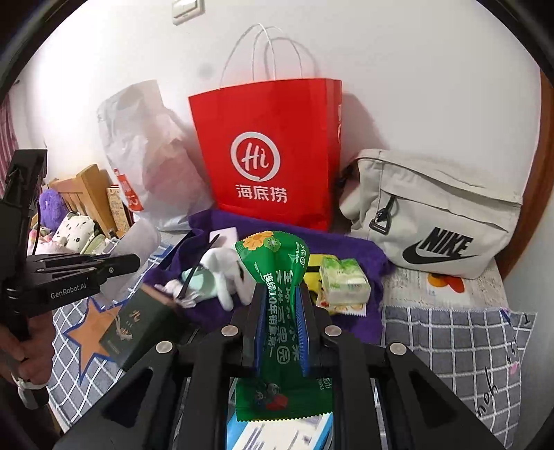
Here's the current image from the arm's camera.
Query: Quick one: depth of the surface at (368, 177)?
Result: 29.1cm.
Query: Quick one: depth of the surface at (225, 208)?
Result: 41.8cm.
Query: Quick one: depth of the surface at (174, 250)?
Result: 35.1cm.
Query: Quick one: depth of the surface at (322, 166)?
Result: 29.1cm.
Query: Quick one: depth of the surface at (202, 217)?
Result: 40.6cm.
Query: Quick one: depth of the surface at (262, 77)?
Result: 32.6cm.
